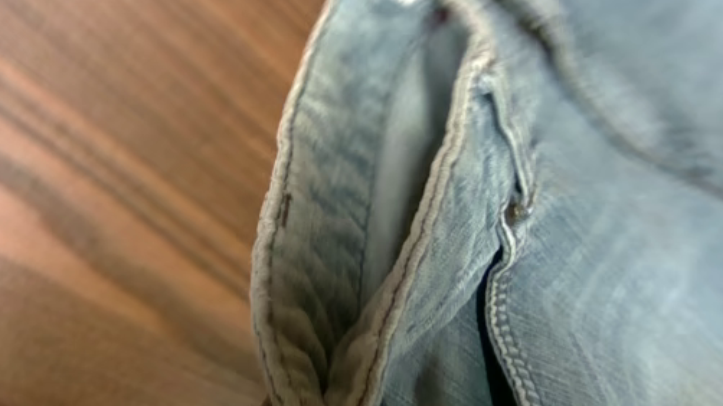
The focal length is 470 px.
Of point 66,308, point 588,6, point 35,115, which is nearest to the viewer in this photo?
point 35,115

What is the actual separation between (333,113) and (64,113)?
10.2cm

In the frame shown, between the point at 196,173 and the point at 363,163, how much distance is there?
7.0 centimetres

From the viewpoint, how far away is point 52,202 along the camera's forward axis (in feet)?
0.561

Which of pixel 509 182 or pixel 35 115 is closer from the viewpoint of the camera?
pixel 35 115

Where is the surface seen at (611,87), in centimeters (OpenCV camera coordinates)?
(12.1, -5.6, 23.8)

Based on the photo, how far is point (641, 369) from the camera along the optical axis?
29.0cm

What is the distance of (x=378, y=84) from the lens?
0.205 meters

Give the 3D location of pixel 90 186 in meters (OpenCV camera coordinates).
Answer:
(-0.105, -0.006, 0.174)

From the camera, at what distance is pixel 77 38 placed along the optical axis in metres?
0.160

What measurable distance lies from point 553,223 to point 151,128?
19.7 cm

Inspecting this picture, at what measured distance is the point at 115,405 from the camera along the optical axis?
202mm

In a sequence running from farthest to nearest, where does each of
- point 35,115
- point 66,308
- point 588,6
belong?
point 588,6 → point 66,308 → point 35,115

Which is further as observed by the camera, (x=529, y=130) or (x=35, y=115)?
(x=529, y=130)

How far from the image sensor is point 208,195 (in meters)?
0.190

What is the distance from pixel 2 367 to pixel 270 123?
152 millimetres

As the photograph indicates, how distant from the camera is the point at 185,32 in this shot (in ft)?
0.561

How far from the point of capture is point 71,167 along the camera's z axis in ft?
0.558

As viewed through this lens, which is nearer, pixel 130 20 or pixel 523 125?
pixel 130 20

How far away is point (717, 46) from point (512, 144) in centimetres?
12.0

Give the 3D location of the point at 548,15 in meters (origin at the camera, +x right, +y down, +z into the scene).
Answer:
(0.083, -0.084, 0.219)

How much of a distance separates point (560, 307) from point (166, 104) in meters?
0.222

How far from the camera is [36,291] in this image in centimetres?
17.8
